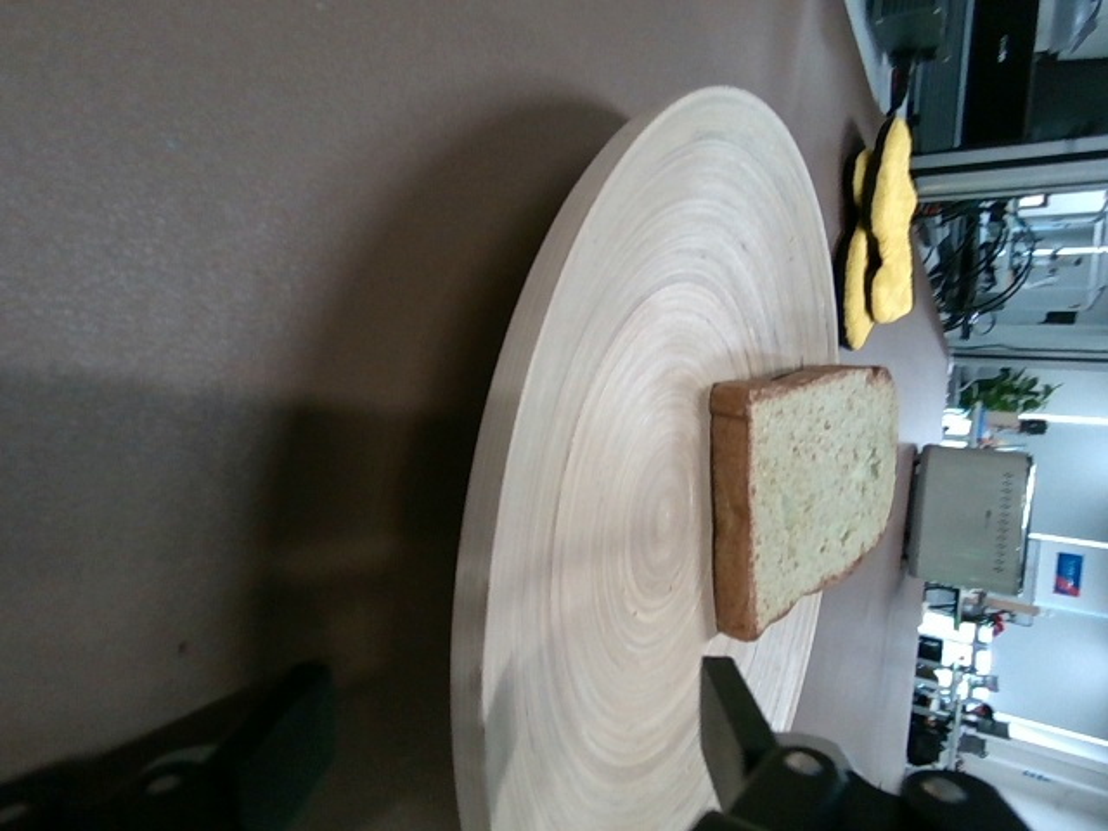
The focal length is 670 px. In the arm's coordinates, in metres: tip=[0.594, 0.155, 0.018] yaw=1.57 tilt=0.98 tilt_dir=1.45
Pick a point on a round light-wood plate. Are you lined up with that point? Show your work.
Round light-wood plate: pixel (605, 435)
Where the gripper would land if it went straight down: (515, 675)
Error right in the picture ≈ 0.060 m
Error up in the picture ≈ 0.049 m
Picture right, in the arm's axes = (cos(yaw), sin(yaw)) = (cos(1.57), sin(1.57)) = (0.001, 1.000)
Picture up, in the arm's axes = (-sin(yaw), cos(yaw)) = (-1.000, 0.001)
Move = error right × picture right + error up × picture up = 0.060 × (0.001, 1.000) + 0.049 × (-1.000, 0.001) = (-0.049, 0.060) m
Target = tip + move = (0.594, 0.155) + (-0.049, 0.060) = (0.545, 0.215) m
Length of the move = √((-0.049)² + 0.060²) = 0.077 m
Lined up (within 0.02 m)? 0.077 ≥ 0.02, so no
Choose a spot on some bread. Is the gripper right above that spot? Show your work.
Bread: pixel (805, 494)
Where the gripper would land if it went straight down: (515, 675)
Error right in the picture ≈ 0.198 m
Error up in the picture ≈ -0.002 m
Picture right, in the arm's axes = (cos(yaw), sin(yaw)) = (cos(1.57), sin(1.57)) = (0.001, 1.000)
Picture up, in the arm's axes = (-sin(yaw), cos(yaw)) = (-1.000, 0.001)
Move = error right × picture right + error up × picture up = 0.198 × (0.001, 1.000) + (-0.002) × (-1.000, 0.001) = (0.002, 0.198) m
Target = tip + move = (0.594, 0.155) + (0.002, 0.198) = (0.596, 0.353) m
Length of the move = √(0.002² + 0.198²) = 0.198 m
Lined up (within 0.02 m)? 0.198 ≥ 0.02, so no
